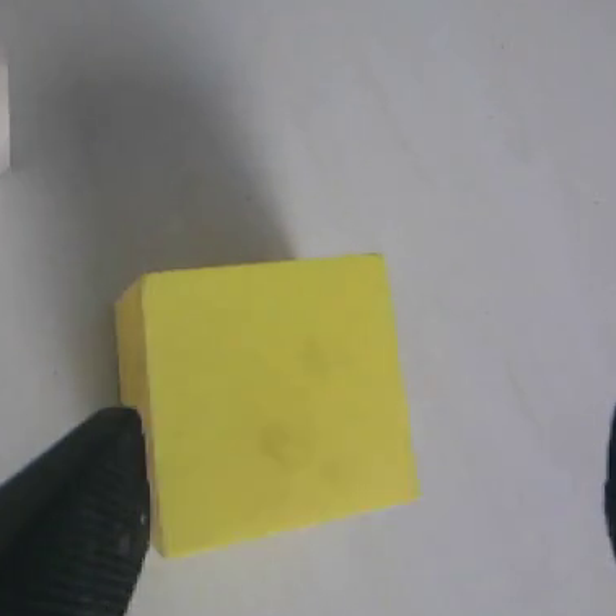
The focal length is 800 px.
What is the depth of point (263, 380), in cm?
18.2
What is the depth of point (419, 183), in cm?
27.9
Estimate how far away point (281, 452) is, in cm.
18.0
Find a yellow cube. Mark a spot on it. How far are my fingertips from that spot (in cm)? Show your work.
Where the fingertips would meet: pixel (378, 463), depth ≈ 12.0 cm
Yellow cube: pixel (261, 369), depth ≈ 18.3 cm
Forward = object depth - fingertip depth = 18.3 - 12.0 = 6.3 cm
Right of the fingertips ≈ -2.6 cm
Down from the fingertips ≈ -0.4 cm
Distance = √(forward² + right² + down²) = √(6.3² + (-2.6)² + (-0.4)²) = 6.8 cm
